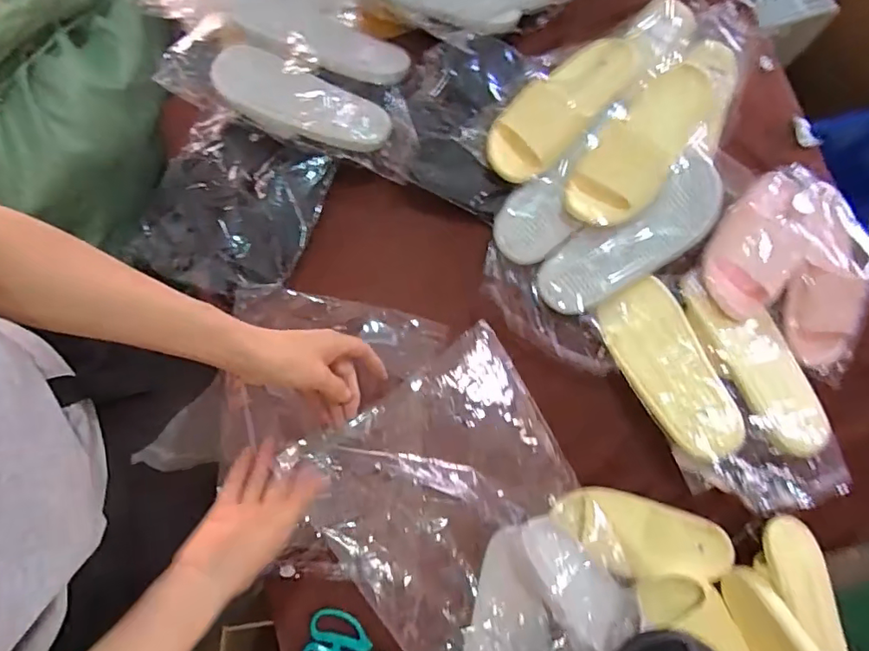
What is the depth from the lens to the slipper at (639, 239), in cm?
73.8
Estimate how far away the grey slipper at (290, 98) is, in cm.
74.2
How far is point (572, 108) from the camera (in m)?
0.708
